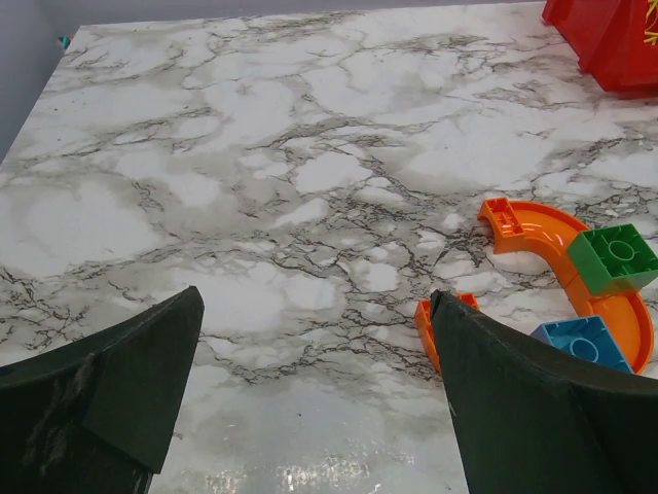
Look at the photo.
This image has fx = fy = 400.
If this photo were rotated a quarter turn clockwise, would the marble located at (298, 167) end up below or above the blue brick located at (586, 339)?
above
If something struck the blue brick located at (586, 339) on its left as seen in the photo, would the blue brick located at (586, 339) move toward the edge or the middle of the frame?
the edge
